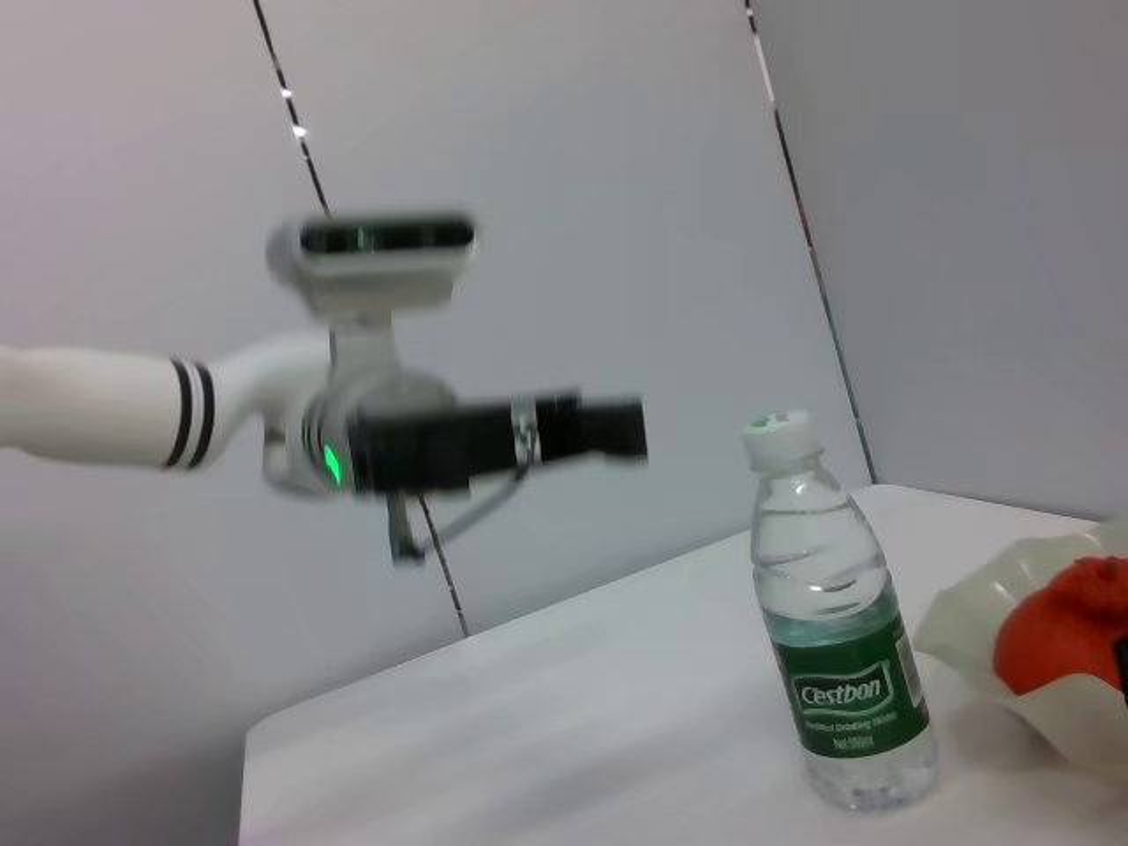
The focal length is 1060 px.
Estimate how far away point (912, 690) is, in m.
0.469
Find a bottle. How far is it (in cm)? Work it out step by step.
Position in the image: (838, 668)
Edges: (774, 414), (888, 808)
Span in the image = sqrt((888 - 774)**2 + (808 - 414)**2) = 410 px
Actual span ~ 17.9 cm
Distance from the camera = focal length * actual span / span in the image = 1060 * 17.9 / 410 = 46.3 cm
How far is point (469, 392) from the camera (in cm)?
89.0
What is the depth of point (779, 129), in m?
0.933
